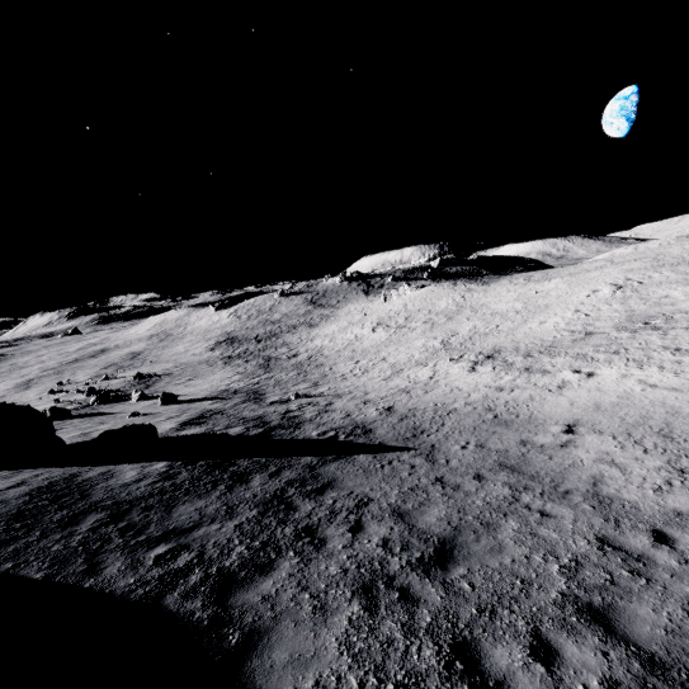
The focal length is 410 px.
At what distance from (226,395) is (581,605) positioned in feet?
103

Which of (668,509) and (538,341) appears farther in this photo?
(538,341)

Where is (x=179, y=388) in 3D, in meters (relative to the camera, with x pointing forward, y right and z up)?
(43.88, -18.00, -4.93)

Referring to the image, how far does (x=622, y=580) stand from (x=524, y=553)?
58.4 inches

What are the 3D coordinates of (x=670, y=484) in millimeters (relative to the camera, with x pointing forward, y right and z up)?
(9606, 7650, -3296)

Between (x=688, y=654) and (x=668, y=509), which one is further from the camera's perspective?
(x=668, y=509)

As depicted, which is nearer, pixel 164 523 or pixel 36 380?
pixel 164 523

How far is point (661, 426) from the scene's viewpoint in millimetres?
12800

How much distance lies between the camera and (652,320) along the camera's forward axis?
27431 millimetres

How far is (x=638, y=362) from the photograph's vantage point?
20.1 metres

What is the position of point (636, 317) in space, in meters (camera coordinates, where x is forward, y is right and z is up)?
(29.44, 20.85, 1.84)

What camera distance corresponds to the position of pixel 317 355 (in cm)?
5208

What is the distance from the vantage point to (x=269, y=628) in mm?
5894

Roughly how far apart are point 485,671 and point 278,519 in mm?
5327

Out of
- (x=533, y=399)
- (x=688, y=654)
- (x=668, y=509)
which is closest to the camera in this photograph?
(x=688, y=654)

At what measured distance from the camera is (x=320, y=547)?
8.01 metres

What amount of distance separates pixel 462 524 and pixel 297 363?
1631 inches

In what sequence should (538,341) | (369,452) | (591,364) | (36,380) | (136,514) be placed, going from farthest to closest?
1. (36,380)
2. (538,341)
3. (591,364)
4. (369,452)
5. (136,514)

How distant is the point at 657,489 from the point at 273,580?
889 centimetres

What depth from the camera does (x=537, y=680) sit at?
4.90m

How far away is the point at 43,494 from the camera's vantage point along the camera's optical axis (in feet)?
36.7

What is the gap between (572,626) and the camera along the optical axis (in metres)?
5.73

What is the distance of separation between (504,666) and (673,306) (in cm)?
3308
